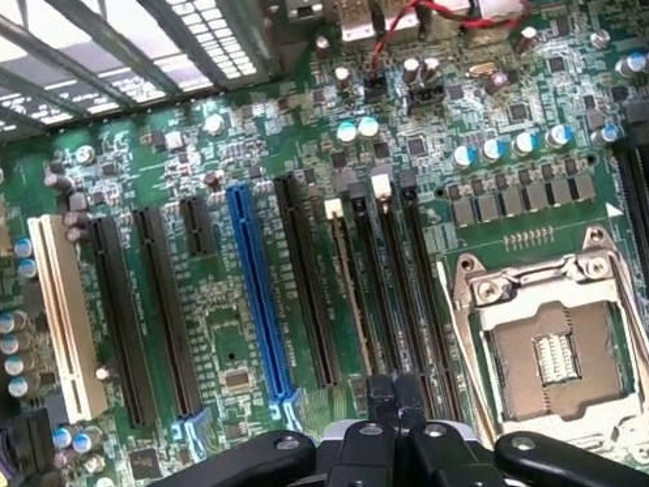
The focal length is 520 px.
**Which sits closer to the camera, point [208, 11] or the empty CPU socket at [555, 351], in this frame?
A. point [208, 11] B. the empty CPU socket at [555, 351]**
A. point [208, 11]

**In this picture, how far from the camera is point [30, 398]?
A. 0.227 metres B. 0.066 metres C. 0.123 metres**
A. 0.227 metres

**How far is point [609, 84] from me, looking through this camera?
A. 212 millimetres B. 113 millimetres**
A. 212 millimetres

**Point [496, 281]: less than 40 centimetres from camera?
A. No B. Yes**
B. Yes

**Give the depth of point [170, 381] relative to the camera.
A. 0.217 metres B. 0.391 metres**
A. 0.217 metres

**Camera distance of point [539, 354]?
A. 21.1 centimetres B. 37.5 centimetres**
A. 21.1 centimetres

